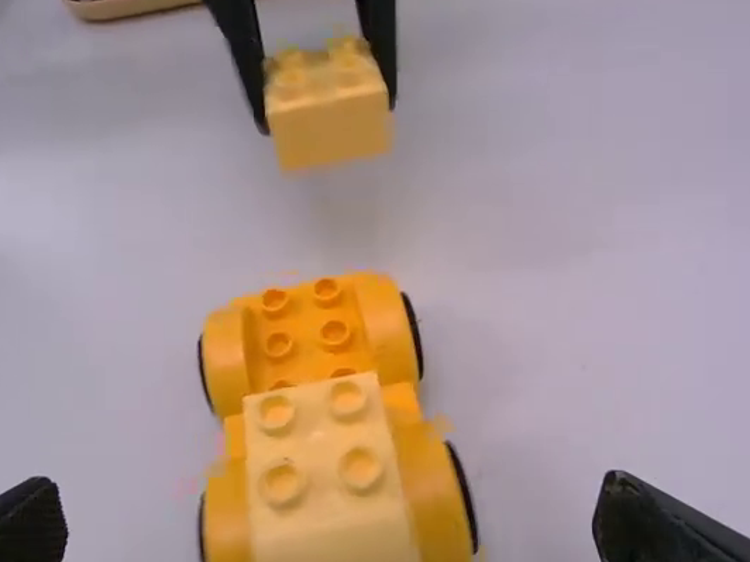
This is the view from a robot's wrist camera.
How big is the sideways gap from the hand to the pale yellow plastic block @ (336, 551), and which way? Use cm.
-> Right by 0.2 cm
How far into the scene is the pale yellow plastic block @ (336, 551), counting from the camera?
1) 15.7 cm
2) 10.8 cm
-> 2)
